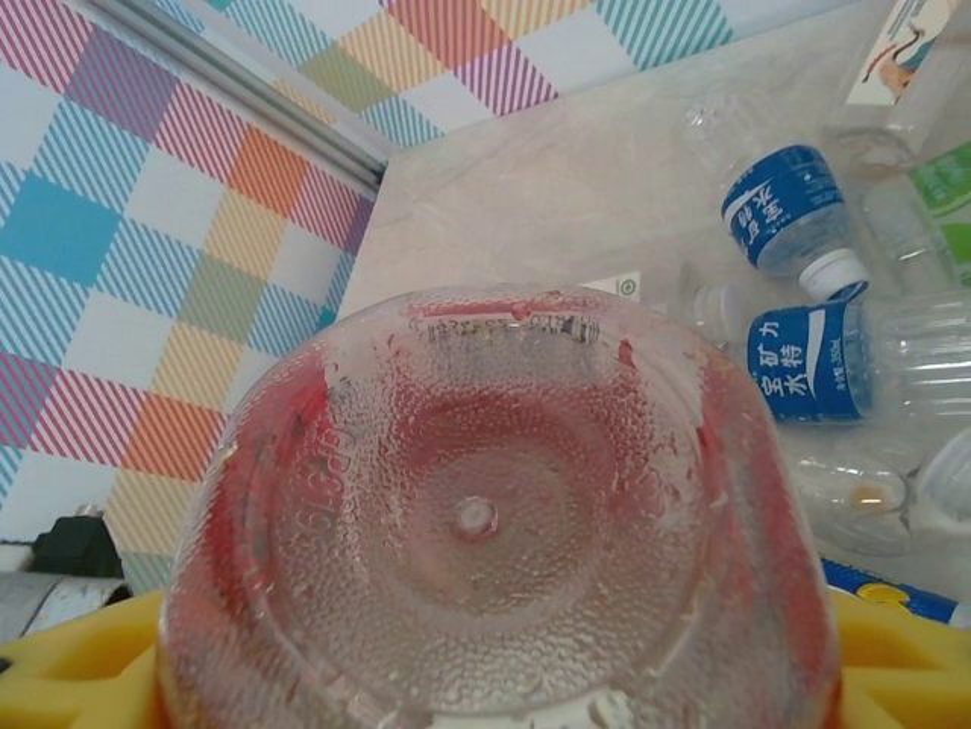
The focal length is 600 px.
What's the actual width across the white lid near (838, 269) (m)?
Around 0.021 m

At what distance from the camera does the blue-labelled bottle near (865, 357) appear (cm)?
Around 28.6 cm

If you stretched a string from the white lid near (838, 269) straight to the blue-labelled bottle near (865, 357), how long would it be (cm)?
Around 6.4 cm

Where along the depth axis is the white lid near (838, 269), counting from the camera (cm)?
Around 32.6 cm

